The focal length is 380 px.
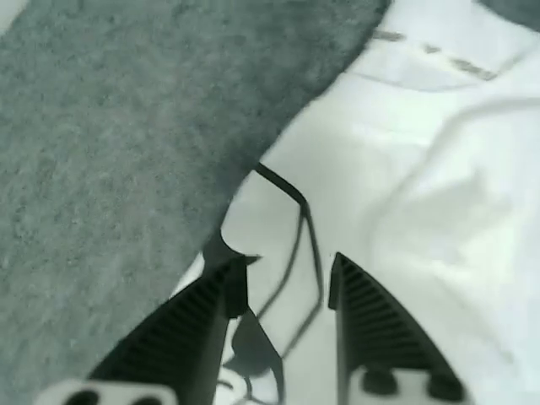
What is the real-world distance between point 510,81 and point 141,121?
18.6cm

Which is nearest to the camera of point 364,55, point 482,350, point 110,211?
point 482,350

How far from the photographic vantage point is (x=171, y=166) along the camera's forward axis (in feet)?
0.677

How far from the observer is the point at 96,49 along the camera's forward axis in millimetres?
225

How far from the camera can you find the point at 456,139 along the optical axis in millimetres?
177

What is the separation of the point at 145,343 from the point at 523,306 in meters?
0.158

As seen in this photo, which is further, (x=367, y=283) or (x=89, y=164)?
(x=89, y=164)

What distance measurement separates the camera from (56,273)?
214mm

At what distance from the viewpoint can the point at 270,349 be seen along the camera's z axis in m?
0.185

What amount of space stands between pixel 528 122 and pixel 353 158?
3.07 inches

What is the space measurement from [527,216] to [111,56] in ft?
0.758

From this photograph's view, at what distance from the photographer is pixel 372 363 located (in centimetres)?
8.3

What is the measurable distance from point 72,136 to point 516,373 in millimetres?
254

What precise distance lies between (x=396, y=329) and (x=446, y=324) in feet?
0.304

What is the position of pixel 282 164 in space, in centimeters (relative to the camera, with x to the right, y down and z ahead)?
(0.7, -2.0, 19.3)

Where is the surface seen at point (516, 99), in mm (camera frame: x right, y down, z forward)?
(113, -47, 173)

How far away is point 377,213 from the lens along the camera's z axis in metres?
0.180

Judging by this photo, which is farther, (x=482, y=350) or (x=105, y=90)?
(x=105, y=90)

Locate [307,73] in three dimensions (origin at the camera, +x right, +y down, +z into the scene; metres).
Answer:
(0.020, -0.066, 0.196)

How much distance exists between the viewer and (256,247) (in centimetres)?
19.2

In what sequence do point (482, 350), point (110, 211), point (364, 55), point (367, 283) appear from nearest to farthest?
point (367, 283), point (482, 350), point (364, 55), point (110, 211)

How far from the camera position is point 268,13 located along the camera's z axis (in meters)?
0.204
